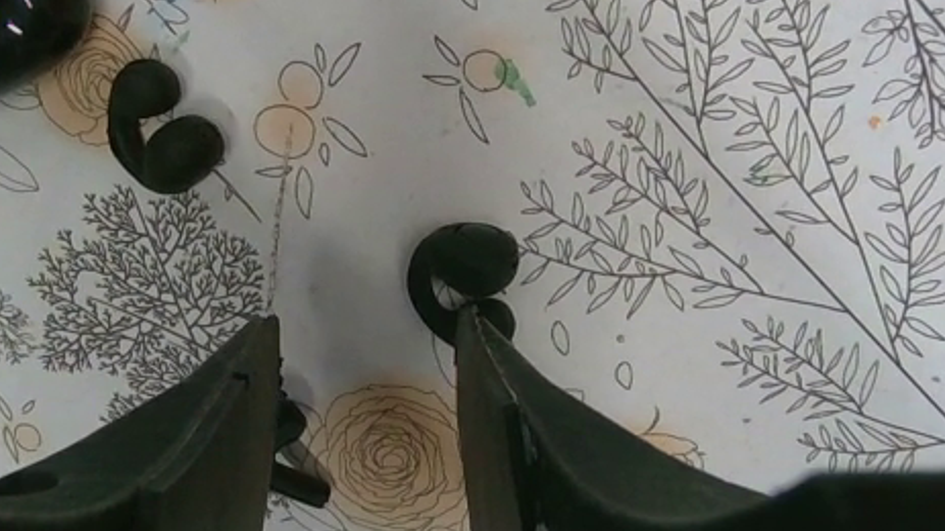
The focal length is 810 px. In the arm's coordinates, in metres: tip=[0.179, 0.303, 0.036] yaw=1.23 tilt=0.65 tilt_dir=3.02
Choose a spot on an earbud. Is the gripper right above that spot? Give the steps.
Earbud: at (176, 160)
Where the gripper would land: (385, 296)
Error right in the picture: about -0.039 m
Error up in the picture: about 0.031 m
Picture right, in the arm's axes = (cos(yaw), sin(yaw)) = (cos(1.23), sin(1.23)) = (0.334, 0.942)
Picture up, in the arm's axes = (-sin(yaw), cos(yaw)) = (-0.942, 0.334)
Move = error right * picture right + error up * picture up = -0.039 * (0.334, 0.942) + 0.031 * (-0.942, 0.334) = (-0.042, -0.026) m
Goal = tip + move = (0.179, 0.303) + (-0.042, -0.026) = (0.137, 0.277) m
Distance to move = sqrt((-0.042)^2 + (-0.026)^2) = 0.049 m
Lined up (within 0.02 m)? 0.049 >= 0.02, so no
